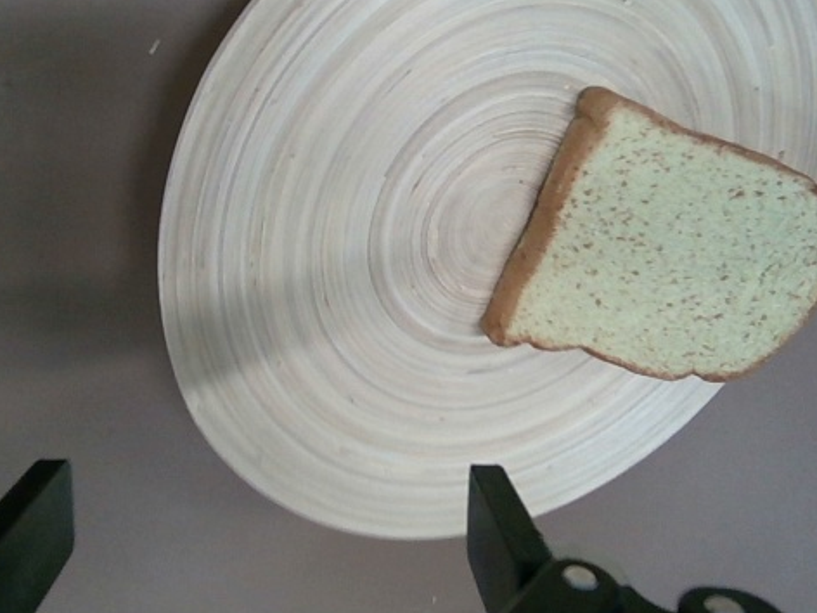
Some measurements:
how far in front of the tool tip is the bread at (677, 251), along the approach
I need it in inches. 4.9 in
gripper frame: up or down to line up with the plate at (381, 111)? Up
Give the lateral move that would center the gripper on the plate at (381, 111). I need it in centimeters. Right: 3.4 cm
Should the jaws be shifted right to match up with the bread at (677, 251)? Yes
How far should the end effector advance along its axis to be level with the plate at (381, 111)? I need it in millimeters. 89 mm
